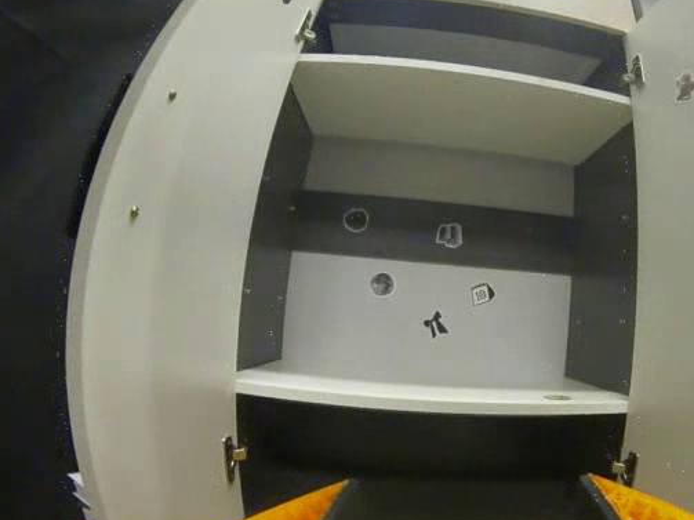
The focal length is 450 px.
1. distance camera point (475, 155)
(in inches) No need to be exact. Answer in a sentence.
From where the picture was taken, point (475, 155) is about 28 in away.
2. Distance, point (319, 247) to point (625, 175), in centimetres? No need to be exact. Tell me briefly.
Straight-line distance, point (319, 247) to point (625, 175): 48 cm.
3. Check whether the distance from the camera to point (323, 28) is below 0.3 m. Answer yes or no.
no
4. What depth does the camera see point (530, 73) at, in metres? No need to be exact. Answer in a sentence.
Point (530, 73) has a depth from the camera of 0.66 m.
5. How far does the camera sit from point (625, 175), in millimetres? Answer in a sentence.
Along the camera's viewing axis, point (625, 175) is 494 mm out.
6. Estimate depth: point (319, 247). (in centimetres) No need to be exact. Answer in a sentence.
Point (319, 247) appears at a camera distance of 73 cm.
